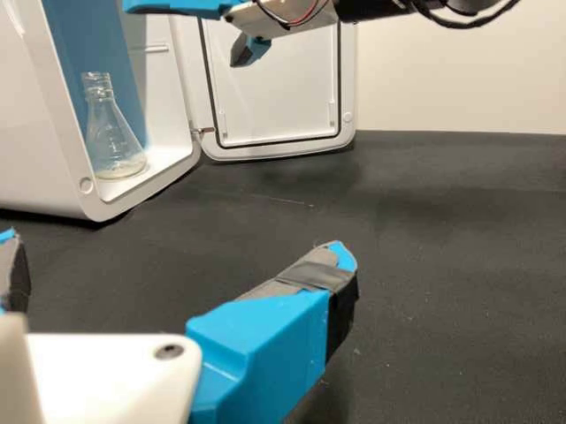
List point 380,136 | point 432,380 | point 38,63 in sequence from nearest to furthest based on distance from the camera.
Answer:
point 432,380, point 38,63, point 380,136

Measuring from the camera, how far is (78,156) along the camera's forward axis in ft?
1.460

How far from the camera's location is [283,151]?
2.201ft

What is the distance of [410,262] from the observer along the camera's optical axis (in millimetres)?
374

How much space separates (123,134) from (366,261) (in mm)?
389

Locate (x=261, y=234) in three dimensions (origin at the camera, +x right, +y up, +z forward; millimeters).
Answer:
(-22, -24, 444)

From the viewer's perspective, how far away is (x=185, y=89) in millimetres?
628

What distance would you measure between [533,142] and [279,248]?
49.9 centimetres

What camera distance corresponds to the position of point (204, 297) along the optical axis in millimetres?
350

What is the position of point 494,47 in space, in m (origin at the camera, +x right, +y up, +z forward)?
(0.356, 0.277, 0.669)

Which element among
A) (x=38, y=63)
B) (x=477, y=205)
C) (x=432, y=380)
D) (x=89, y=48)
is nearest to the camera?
(x=432, y=380)

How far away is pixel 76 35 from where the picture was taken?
1.947 ft

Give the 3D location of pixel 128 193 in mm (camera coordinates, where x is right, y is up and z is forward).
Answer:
(-201, 27, 524)

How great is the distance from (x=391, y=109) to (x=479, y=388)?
602 millimetres

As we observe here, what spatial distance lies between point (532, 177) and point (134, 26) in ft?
1.974

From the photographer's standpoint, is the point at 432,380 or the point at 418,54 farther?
the point at 418,54

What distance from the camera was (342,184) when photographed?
1.837 feet

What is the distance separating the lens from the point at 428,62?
2.322 ft

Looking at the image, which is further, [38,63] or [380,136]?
[380,136]

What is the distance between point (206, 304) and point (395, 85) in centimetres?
57.9

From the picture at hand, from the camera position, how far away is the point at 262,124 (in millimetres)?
660

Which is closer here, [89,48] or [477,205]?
[477,205]

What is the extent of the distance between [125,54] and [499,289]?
0.598m
